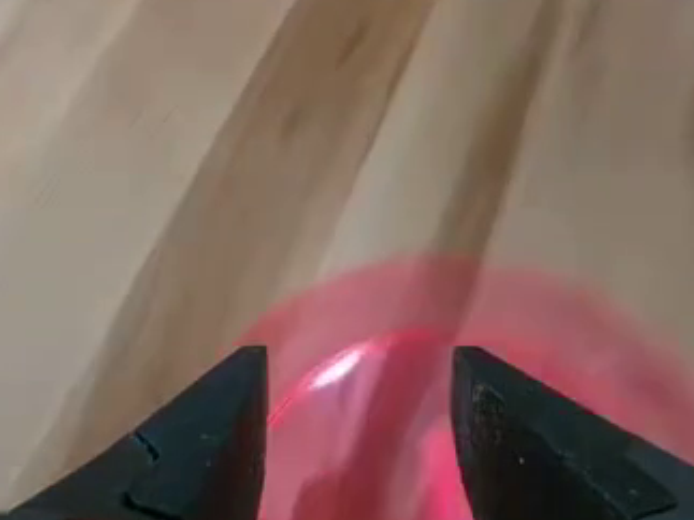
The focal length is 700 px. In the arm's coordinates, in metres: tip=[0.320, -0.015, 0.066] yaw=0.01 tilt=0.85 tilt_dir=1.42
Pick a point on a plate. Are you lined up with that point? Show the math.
Plate: at (353, 349)
Spot straight below the gripper: (289, 475)
Error right in the picture: about 0.017 m
Error up in the picture: about 0.037 m
Picture right, in the arm's axes = (cos(yaw), sin(yaw)) = (cos(0.01), sin(0.01)) = (1.000, 0.010)
Picture up, in the arm's axes = (-sin(yaw), cos(yaw)) = (-0.010, 1.000)
Move = error right * picture right + error up * picture up = 0.017 * (1.000, 0.010) + 0.037 * (-0.010, 1.000) = (0.017, 0.037) m
New position = tip + move = (0.320, -0.015) + (0.017, 0.037) = (0.337, 0.022) m
Length of the move = sqrt(0.017^2 + 0.037^2) = 0.041 m
Lined up (within 0.02 m)? 0.041 >= 0.02, so no
